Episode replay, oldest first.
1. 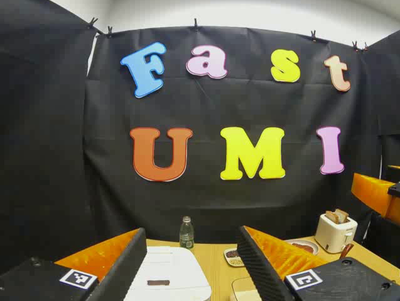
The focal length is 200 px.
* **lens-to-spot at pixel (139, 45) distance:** 0.982 m
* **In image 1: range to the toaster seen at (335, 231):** 0.587 m
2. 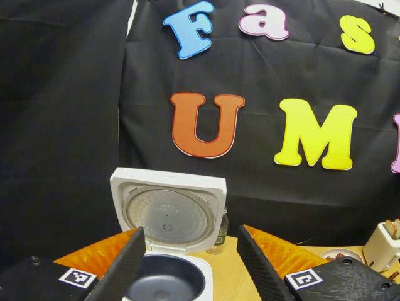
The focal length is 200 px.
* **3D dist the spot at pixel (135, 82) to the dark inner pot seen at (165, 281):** 0.894 m
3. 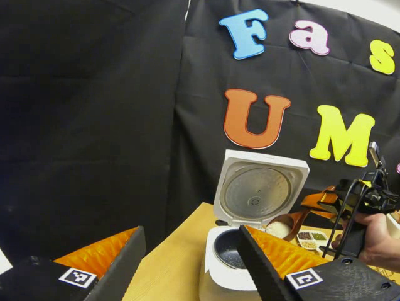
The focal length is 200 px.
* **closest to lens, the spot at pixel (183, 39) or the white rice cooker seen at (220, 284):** the white rice cooker seen at (220, 284)
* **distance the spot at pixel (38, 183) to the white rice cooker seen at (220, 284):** 0.609 m
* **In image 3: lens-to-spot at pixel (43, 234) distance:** 0.492 m
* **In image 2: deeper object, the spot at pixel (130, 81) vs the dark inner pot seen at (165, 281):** the spot at pixel (130, 81)
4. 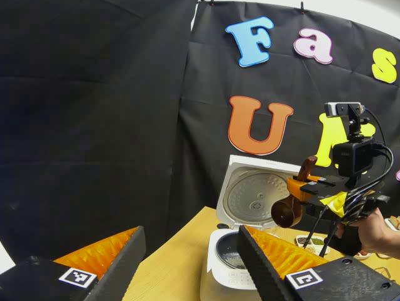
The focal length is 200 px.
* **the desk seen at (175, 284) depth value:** 0.407 m
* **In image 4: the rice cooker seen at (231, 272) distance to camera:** 0.330 m
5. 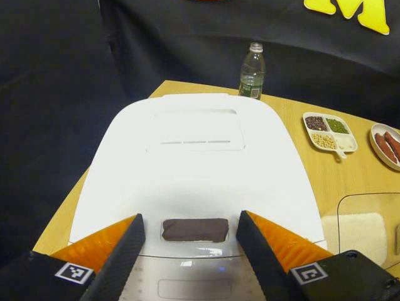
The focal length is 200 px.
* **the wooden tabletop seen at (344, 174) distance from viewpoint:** 0.363 m
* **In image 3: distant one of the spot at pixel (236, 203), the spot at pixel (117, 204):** the spot at pixel (117, 204)
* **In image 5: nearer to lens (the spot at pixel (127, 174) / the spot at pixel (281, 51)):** the spot at pixel (127, 174)
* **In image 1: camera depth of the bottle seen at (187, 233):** 0.717 m
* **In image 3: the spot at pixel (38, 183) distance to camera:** 0.483 m
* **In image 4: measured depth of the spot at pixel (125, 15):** 0.568 m
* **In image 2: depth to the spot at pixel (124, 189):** 0.363 m
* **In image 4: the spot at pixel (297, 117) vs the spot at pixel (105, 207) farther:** the spot at pixel (297, 117)
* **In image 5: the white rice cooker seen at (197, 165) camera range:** 0.201 m
